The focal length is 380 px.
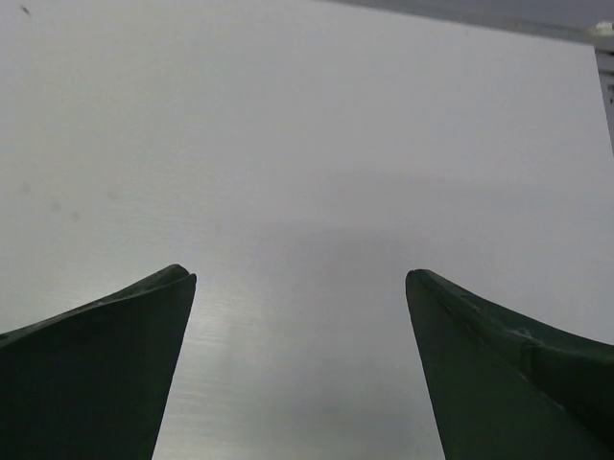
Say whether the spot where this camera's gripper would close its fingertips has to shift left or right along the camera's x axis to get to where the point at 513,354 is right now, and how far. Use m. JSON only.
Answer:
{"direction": "right", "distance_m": 0.045}

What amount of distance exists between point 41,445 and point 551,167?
0.408 metres

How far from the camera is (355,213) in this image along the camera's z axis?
1.021ft

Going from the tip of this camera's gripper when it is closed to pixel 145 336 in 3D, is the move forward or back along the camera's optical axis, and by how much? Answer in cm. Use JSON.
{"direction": "back", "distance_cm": 4.5}

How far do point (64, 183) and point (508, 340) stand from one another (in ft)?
1.039

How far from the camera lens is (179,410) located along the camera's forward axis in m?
0.252

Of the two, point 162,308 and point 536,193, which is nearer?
point 162,308

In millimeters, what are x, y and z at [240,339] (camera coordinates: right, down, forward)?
(-46, 81, 271)

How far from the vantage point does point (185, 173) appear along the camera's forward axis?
304mm

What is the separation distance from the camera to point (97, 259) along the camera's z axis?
27.5 centimetres

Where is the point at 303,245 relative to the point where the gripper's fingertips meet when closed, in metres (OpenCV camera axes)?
(0.002, -0.004, 0.148)

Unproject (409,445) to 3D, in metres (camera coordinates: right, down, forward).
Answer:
(0.074, 0.154, 0.263)

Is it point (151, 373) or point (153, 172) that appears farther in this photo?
point (153, 172)

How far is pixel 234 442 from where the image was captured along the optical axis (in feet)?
0.822

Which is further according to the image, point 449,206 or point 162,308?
point 449,206

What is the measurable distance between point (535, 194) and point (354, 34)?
8.97 inches

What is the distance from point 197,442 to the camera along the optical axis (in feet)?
0.813

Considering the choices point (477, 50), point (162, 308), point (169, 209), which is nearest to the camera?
point (162, 308)

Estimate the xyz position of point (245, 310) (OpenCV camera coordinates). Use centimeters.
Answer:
(-4.4, 6.1, 27.7)

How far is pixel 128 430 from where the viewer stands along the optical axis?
95 mm

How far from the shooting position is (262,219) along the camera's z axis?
0.984 ft

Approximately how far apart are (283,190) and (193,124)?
9.6 centimetres

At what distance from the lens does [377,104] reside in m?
0.346

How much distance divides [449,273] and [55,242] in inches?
11.99

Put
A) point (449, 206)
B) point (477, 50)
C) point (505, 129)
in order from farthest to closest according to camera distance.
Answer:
point (477, 50)
point (505, 129)
point (449, 206)

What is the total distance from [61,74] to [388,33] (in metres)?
0.303

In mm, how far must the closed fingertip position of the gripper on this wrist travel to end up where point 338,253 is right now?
153
